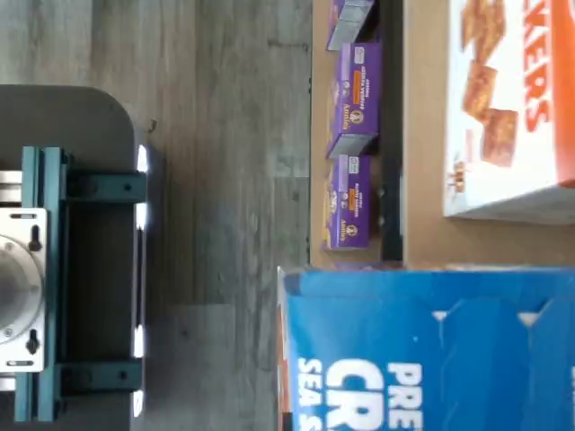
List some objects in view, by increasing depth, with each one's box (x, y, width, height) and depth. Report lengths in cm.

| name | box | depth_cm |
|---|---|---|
| purple box | [324, 155, 46, 95] | 78.9 |
| purple box | [327, 43, 55, 115] | 79.7 |

